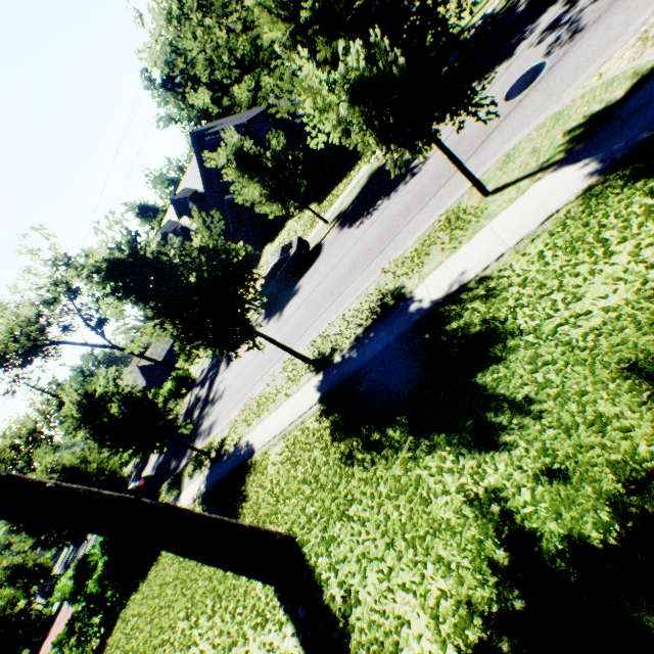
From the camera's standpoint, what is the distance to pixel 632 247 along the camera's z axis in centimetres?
408

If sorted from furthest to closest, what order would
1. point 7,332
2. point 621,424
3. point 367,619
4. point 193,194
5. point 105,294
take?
point 193,194, point 7,332, point 105,294, point 367,619, point 621,424

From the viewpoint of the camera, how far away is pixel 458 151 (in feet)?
33.3

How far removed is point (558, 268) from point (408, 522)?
167 inches

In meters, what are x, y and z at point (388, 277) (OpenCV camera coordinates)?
(1.79, -1.43, 9.45)

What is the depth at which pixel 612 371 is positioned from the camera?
3.43 metres

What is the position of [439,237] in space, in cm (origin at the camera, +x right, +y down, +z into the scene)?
(283, -224, 819)

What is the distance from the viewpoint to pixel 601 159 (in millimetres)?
5359

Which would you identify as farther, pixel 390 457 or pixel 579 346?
pixel 390 457

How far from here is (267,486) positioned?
8898 mm

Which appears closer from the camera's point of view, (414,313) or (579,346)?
(579,346)

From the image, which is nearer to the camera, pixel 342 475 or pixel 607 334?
pixel 607 334

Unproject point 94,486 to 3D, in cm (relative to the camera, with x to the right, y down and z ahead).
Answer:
(-1229, 845, 1728)

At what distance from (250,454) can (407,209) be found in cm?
988

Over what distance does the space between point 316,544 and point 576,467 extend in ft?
14.8

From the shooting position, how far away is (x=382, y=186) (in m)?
14.7

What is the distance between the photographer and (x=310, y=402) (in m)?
9.52

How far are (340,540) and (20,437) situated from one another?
44.9 meters

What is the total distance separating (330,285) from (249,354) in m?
8.08

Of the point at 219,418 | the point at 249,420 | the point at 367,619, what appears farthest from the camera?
the point at 219,418

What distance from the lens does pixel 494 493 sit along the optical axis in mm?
3734

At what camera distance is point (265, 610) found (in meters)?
5.89

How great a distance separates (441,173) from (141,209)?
234ft
